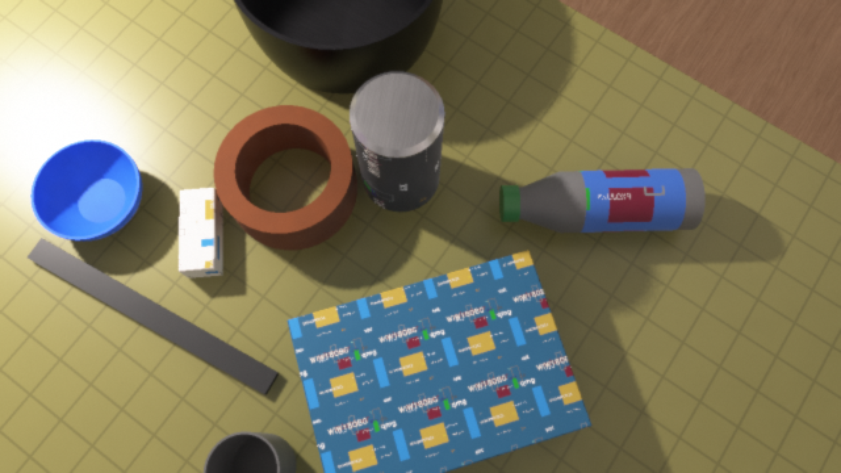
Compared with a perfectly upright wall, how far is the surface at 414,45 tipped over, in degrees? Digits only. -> 6
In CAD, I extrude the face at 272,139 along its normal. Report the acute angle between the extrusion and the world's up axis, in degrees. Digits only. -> 90
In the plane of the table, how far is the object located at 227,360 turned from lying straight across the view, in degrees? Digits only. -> 28
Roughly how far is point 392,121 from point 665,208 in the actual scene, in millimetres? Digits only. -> 227
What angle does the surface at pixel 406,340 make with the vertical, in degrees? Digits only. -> 90
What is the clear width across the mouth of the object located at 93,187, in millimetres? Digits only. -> 82
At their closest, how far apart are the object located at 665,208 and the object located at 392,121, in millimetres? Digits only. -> 51
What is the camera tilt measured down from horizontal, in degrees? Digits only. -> 73
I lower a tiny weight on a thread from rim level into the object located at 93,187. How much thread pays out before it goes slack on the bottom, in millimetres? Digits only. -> 29
